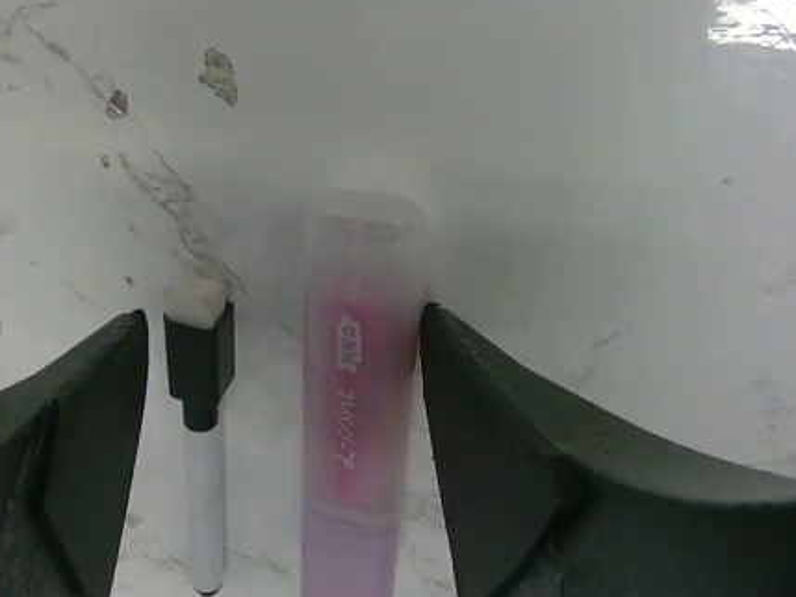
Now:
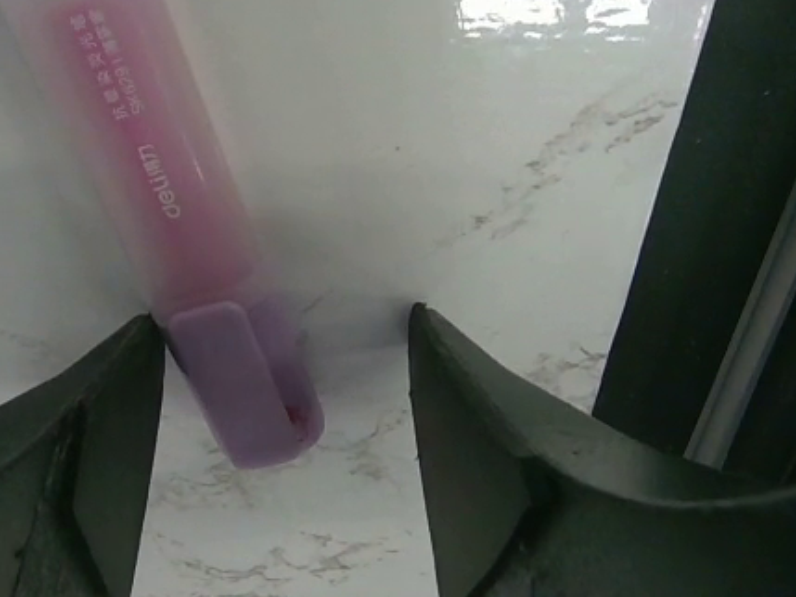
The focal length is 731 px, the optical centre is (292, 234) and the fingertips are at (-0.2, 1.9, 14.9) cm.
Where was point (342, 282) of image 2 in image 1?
[642, 321]
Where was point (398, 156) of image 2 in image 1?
[726, 189]
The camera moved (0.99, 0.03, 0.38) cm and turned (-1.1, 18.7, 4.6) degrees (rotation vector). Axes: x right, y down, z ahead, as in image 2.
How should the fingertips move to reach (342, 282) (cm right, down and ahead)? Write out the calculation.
In image 1: (642, 321)
Lens distortion: too large to triangulate
Depth ≈ 14.6 cm
Right of the camera = (x − centre x) × depth ÷ focal length = (342 − 292) × 14.6 ÷ 731 = 1.0 cm
Down from the camera = (y − centre y) × depth ÷ focal length = (282 − 234) × 14.6 ÷ 731 = 1.0 cm
From the fingertips = (right, down, depth) − fingertips = (1.0, 1.0, 14.6) − (-0.2, 1.9, 14.9) = (1.2, -0.9, -0.3) cm
Would the fingertips close on that exact spot? yes
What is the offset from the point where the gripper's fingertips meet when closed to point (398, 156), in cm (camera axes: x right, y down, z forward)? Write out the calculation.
In image 1: (726, 189)
Lens distortion: too large to triangulate
Depth ≈ 13.2 cm
Right of the camera = (x − centre x) × depth ÷ focal length = (398 − 292) × 13.2 ÷ 731 = 1.9 cm
Down from the camera = (y − centre y) × depth ÷ focal length = (156 − 234) × 13.2 ÷ 731 = -1.4 cm
From the fingertips = (right, down, depth) − fingertips = (1.9, -1.4, 13.2) − (-0.2, 1.9, 14.9) = (2.1, -3.3, -1.7) cm
Would the fingertips close on that exact spot? no
